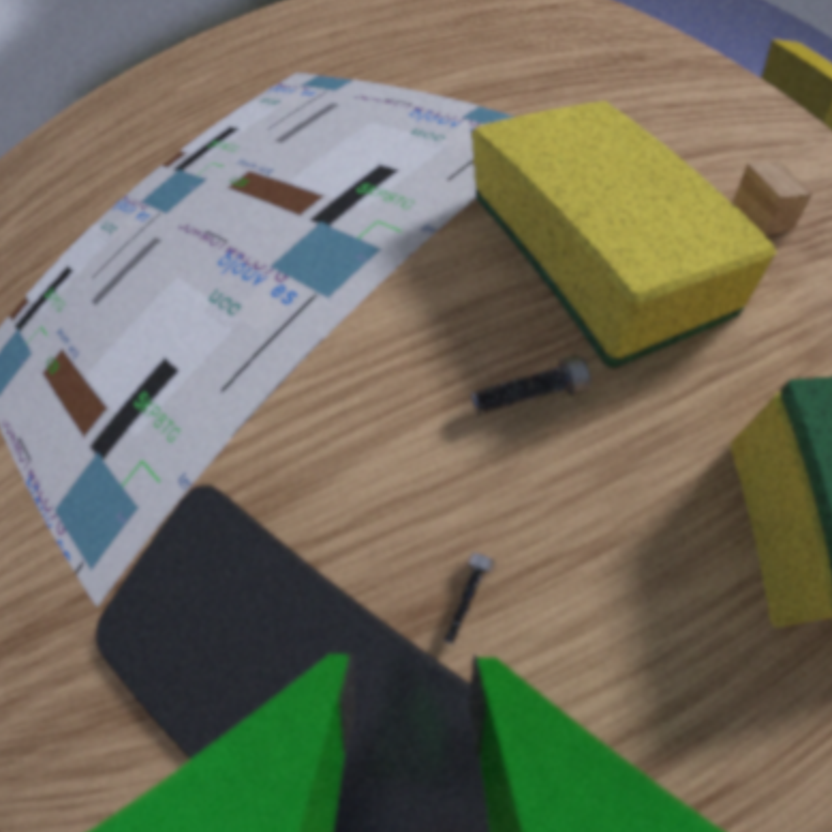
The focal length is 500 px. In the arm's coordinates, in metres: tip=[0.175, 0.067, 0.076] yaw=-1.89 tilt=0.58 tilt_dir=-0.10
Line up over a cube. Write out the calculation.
Cube: at (771, 197)
Going straight down, the gripper lands at: (428, 673)
Gap right in the picture ≈ 0.149 m
Gap up in the picture ≈ 0.170 m
Picture right, in the arm's axes = (cos(yaw), sin(yaw)) = (cos(-1.89), sin(-1.89)) = (-0.314, -0.949)
Picture up, in the arm's axes = (-sin(yaw), cos(yaw)) = (0.949, -0.314)
Move = gap right * picture right + gap up * picture up = 0.149 * (-0.314, -0.949) + 0.170 * (0.949, -0.314) = (0.115, -0.195) m
Goal = tip + move = (0.175, 0.067) + (0.115, -0.195) = (0.290, -0.128) m
Distance to move = sqrt(0.115^2 + (-0.195)^2) = 0.226 m
Lined up before moving (within 0.02 m)? 0.226 >= 0.02, so no
